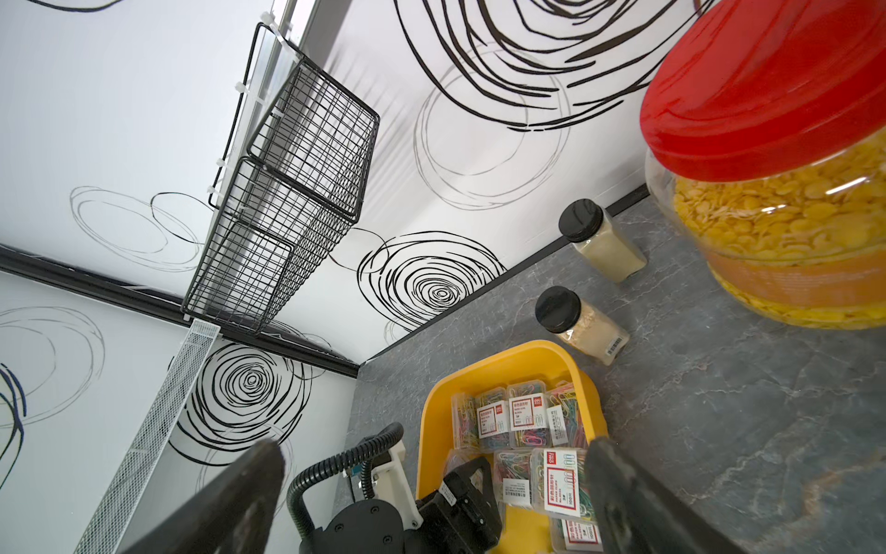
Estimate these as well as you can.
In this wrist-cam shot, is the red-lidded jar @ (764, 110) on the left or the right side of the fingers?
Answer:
right
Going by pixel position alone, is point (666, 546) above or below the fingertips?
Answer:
below
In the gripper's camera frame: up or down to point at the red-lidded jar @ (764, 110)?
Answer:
up
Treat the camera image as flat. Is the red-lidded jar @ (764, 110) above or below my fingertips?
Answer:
above
